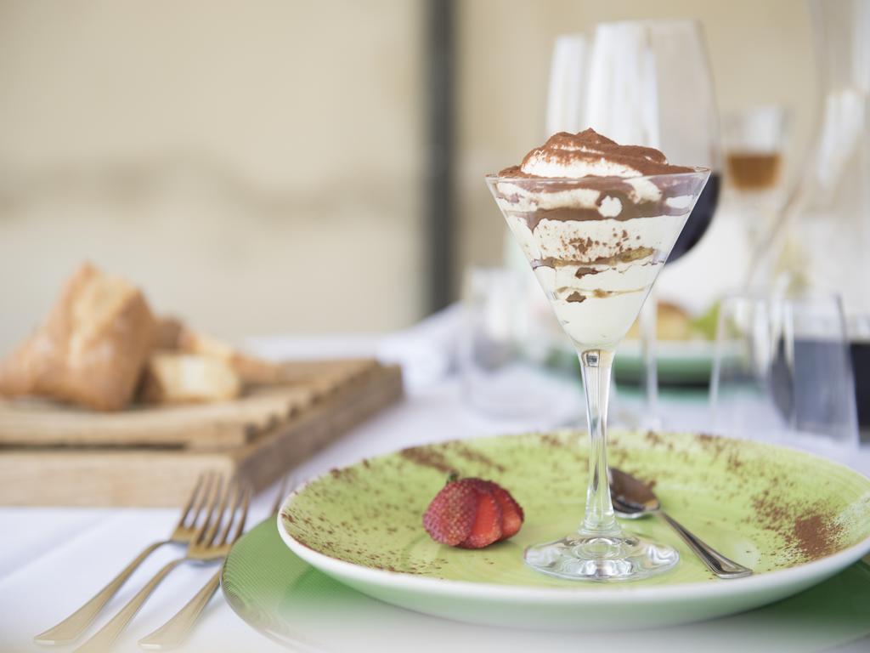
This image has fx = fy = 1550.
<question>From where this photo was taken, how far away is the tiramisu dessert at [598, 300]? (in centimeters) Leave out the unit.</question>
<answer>59.0</answer>
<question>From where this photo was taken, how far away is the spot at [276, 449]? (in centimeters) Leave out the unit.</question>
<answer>76.6</answer>
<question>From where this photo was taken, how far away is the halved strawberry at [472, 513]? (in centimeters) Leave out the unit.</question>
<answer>58.4</answer>
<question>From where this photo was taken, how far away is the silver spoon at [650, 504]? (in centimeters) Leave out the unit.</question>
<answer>63.4</answer>
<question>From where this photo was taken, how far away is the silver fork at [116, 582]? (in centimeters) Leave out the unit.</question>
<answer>56.5</answer>
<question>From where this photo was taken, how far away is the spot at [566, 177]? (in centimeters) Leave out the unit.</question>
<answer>55.7</answer>
